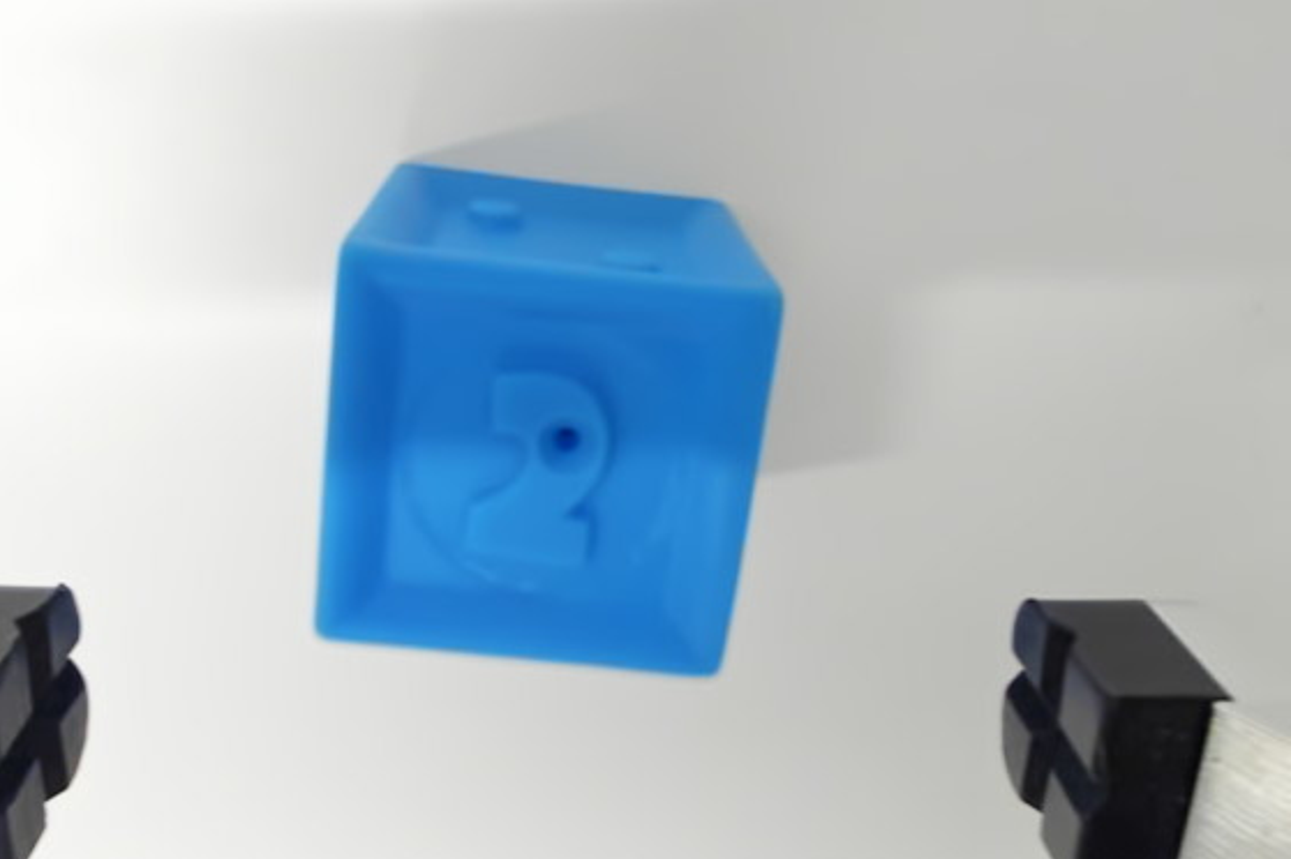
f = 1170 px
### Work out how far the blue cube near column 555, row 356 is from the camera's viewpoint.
About 14.3cm.

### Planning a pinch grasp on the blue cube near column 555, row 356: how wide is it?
About 5.3cm.

